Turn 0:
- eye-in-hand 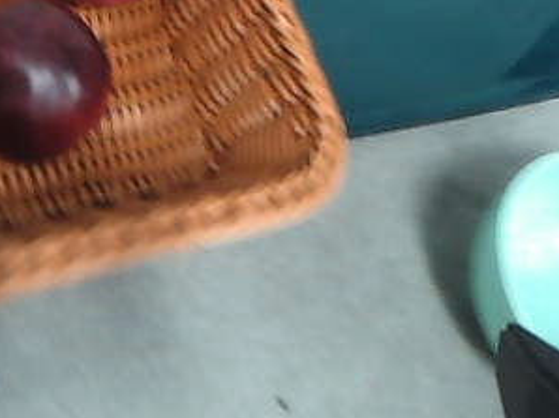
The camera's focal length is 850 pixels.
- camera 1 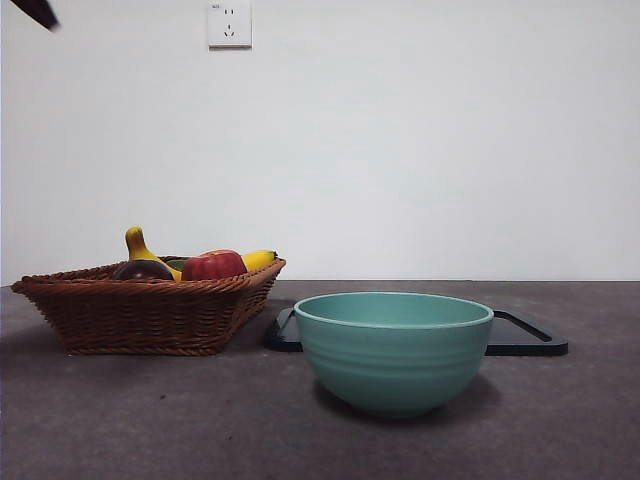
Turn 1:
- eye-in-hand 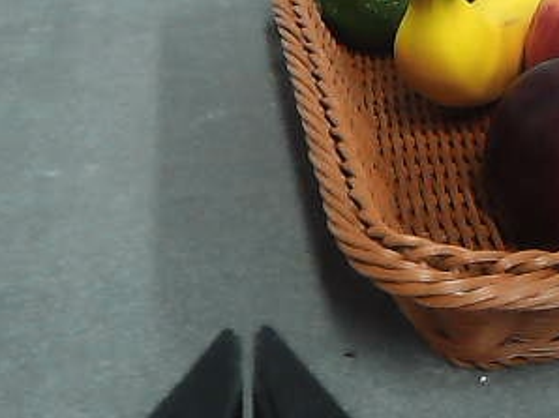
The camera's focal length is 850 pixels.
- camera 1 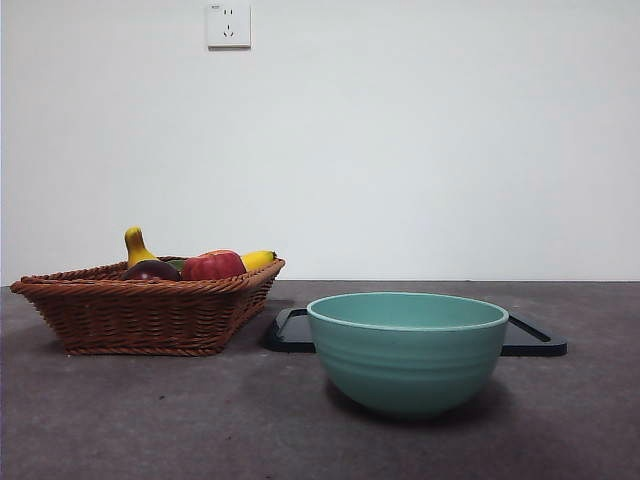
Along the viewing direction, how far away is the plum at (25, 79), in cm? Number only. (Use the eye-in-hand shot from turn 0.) 29.0
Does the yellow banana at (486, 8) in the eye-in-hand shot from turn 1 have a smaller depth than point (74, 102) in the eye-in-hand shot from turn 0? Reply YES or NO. NO
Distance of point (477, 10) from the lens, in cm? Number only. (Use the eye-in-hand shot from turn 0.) 47.5
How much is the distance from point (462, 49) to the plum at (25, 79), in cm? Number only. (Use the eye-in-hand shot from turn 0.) 25.5
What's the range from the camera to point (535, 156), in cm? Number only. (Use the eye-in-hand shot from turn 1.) 27.5
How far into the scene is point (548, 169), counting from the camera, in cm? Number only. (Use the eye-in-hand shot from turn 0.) 39.4
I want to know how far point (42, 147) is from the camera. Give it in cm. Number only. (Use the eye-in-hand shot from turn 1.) 38.3
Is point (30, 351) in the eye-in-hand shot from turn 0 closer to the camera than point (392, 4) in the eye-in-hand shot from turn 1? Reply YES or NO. YES
